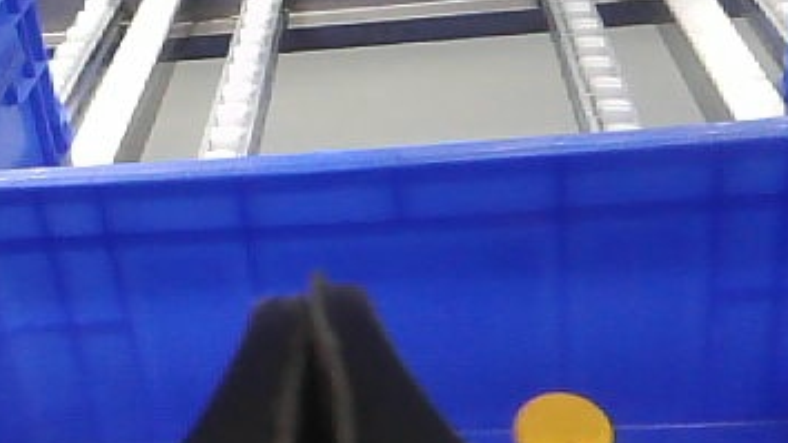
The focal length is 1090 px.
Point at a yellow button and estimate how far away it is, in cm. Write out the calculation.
Location: (559, 428)
Edges: (515, 435), (613, 435)
Size in the image = 613 - 515 = 98 px
Real size ~ 3.7 cm
Depth = focal length * real size / size in the image = 1090 * 3.7 / 98 = 41.2 cm
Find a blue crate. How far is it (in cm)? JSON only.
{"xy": [777, 294], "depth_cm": 47.8}
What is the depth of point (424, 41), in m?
1.09
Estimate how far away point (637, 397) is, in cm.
50.9
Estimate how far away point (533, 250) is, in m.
0.48
